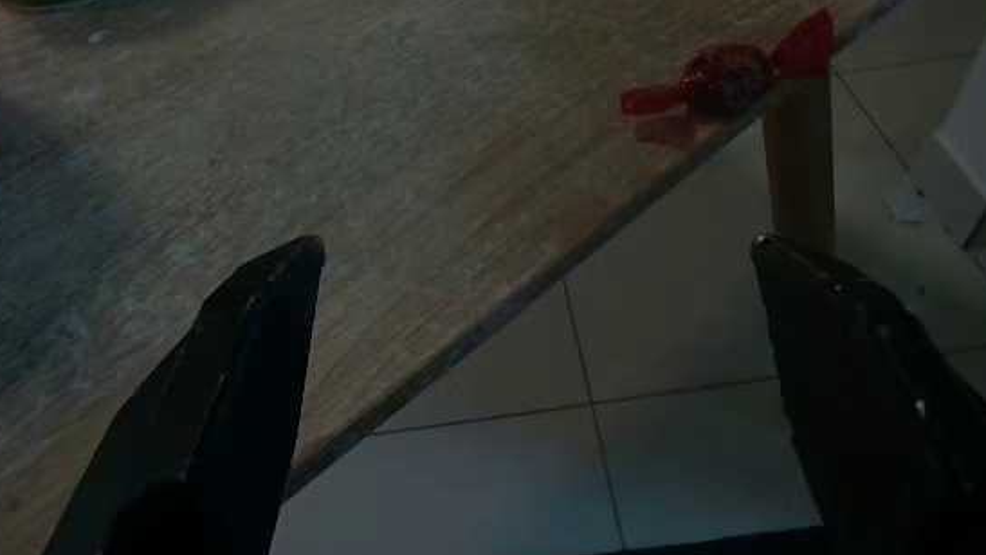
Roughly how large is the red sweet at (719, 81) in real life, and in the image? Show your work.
Real size ≈ 3.1 cm
Opposite edges: (682, 81), (772, 81)
Apparent size = 772 − 682 = 90 px
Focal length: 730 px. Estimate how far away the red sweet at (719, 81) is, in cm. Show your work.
Distance = focal length × real size / apparent size = 730 × 3.1 / 90 = 25.1 cm
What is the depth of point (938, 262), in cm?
90.0
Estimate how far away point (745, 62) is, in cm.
23.5
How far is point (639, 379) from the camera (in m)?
0.877
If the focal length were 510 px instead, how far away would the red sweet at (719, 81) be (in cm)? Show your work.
Distance = focal length × real size / apparent size = 510 × 3.1 / 90 = 17.6 cm
